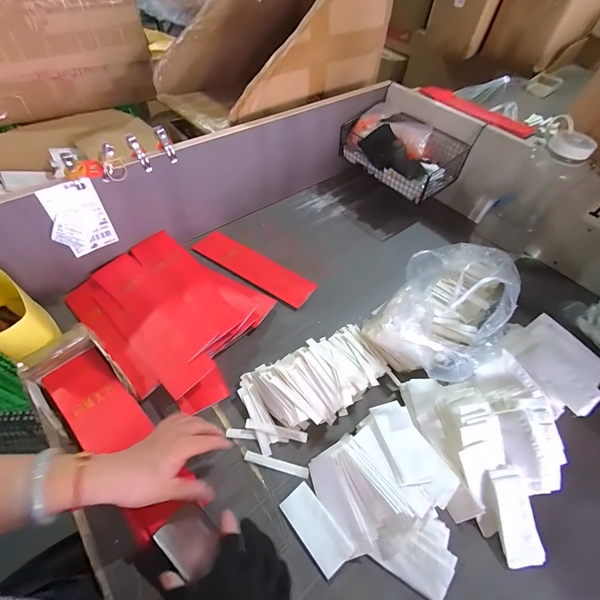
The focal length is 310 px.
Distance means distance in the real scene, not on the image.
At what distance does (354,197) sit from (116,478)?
757 millimetres

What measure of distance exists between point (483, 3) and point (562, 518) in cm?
185.5

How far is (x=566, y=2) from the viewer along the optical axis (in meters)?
1.22

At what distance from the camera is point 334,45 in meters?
0.70

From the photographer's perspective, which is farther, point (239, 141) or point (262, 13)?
point (262, 13)

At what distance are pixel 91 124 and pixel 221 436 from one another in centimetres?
92.5

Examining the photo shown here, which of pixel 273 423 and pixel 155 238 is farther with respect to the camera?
pixel 155 238

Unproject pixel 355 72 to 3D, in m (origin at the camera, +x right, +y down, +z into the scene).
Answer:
(0.138, -0.572, 0.781)

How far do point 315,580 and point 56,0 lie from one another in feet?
4.43

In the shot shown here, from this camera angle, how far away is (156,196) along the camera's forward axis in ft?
1.90

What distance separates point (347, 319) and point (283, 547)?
1.175 feet

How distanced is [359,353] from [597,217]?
0.55 metres

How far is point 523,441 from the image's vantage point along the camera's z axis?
421 mm

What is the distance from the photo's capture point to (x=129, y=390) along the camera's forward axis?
17.90 inches

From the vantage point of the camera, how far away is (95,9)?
32.65 inches

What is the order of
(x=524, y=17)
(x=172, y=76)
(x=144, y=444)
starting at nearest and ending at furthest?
(x=144, y=444), (x=172, y=76), (x=524, y=17)

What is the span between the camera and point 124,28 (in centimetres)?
88.8

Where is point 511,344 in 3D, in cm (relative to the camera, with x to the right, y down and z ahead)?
(34.5, 7.3, 51.2)

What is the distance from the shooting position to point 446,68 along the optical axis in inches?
61.78

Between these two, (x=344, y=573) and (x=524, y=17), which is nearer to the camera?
(x=344, y=573)

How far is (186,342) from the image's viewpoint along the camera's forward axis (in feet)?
1.63

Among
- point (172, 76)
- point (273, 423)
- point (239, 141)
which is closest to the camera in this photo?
point (273, 423)

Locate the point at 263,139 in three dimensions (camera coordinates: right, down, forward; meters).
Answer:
(-0.073, -0.322, 0.622)
